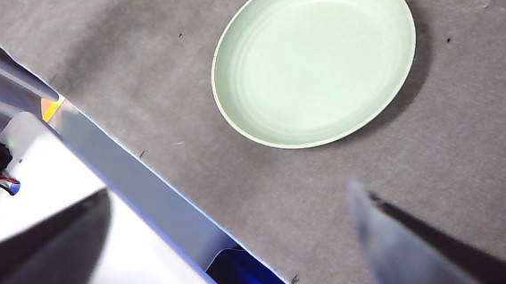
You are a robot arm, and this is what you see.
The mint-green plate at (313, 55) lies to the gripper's right.
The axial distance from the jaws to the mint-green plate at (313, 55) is 0.29 metres.
